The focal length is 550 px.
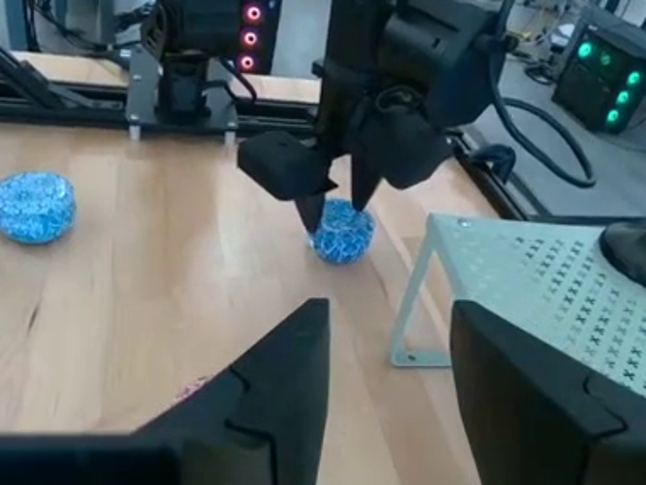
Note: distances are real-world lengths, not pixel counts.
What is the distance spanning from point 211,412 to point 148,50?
0.630 meters

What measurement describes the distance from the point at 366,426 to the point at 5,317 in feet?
0.893

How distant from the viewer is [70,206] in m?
0.476

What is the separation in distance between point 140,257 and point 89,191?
10.8 centimetres

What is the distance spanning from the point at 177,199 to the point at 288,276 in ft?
0.479

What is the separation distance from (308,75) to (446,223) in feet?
9.247

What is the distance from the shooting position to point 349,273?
1.709ft

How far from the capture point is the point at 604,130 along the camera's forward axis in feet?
10.660

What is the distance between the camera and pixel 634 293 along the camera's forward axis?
35.2 centimetres

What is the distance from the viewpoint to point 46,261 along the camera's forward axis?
459 mm

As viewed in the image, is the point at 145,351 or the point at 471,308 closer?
the point at 471,308

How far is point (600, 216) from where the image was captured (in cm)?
246.7

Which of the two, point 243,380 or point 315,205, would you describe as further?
point 315,205

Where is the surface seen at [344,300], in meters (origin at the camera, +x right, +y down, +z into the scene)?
(0.019, 0.051, 0.491)

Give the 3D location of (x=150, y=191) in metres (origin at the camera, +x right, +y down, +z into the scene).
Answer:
(-0.172, -0.052, 0.560)

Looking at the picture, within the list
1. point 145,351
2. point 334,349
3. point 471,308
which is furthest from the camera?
point 334,349

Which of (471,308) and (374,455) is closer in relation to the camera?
(471,308)

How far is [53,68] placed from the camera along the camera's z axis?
71.0 centimetres

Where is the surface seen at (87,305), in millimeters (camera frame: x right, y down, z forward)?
(-181, 48, 433)

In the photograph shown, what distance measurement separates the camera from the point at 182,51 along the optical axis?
1.970 feet

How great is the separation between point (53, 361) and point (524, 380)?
1.269ft

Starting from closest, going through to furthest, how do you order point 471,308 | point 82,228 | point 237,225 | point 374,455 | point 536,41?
1. point 471,308
2. point 374,455
3. point 82,228
4. point 237,225
5. point 536,41

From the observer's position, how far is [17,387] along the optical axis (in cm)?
36.9
